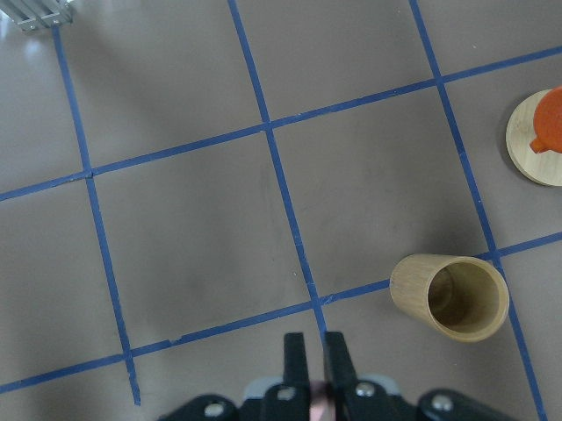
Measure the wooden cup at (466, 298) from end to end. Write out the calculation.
Real size: about 13.7 cm
Edges: (400, 261), (504, 319)
Size in pixels = sqrt((504 - 400)^2 + (319 - 261)^2) = 119 px
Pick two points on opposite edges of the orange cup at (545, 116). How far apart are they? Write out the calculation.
Real size: about 5.6 cm
Edges: (545, 95), (545, 151)
Size in pixels = 151 - 95 = 56 px
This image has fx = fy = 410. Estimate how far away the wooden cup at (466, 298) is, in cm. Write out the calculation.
Distance = focal length * real size / size in pixels = 410 * 13.7 / 119 = 47.2 cm
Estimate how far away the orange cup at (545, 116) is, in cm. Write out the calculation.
Distance = focal length * real size / size in pixels = 410 * 5.6 / 56 = 41.0 cm
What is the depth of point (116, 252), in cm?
52.5
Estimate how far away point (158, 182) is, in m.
0.532
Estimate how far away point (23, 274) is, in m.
0.523
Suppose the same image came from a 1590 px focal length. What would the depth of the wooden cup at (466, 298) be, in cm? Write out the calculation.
Distance = focal length * real size / size in pixels = 1590 * 13.7 / 119 = 183.1 cm
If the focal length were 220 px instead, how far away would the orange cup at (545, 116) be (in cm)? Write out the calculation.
Distance = focal length * real size / size in pixels = 220 * 5.6 / 56 = 22.0 cm
